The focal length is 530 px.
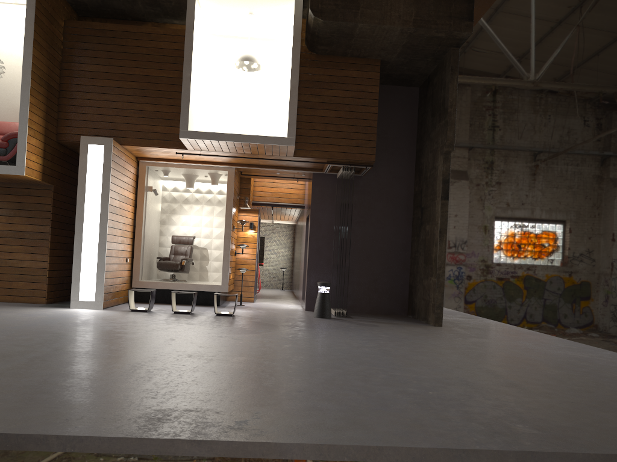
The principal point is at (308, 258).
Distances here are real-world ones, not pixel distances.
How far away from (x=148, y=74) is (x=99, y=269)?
3791 mm

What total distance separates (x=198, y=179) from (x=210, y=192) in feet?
1.41

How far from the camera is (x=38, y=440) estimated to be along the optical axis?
2.88 m

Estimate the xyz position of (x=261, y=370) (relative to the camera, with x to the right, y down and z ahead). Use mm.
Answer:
(-435, 1042, 4903)

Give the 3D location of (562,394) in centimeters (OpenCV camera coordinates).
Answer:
(219, 118, 460)

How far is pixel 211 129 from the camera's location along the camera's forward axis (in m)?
10.9

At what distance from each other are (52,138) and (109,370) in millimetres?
6807

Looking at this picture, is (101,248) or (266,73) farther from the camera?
(266,73)

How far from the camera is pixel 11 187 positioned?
9.94 metres

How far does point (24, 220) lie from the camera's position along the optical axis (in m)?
9.93

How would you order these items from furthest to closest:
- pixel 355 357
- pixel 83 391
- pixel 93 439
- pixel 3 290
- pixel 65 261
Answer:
pixel 65 261 → pixel 3 290 → pixel 355 357 → pixel 83 391 → pixel 93 439

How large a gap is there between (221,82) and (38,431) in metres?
9.24

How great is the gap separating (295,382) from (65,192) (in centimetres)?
800

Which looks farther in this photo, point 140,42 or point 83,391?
point 140,42

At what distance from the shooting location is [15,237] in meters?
9.91

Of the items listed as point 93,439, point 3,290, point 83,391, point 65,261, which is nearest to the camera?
point 93,439

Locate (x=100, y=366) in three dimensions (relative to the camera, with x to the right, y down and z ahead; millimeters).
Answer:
(-1831, 963, 4707)

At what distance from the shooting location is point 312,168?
446 inches

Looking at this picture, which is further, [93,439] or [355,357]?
[355,357]

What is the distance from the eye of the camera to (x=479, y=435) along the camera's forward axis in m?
3.30

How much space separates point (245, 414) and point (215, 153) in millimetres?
7615

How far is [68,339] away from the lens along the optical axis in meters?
6.07

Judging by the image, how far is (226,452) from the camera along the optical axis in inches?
116
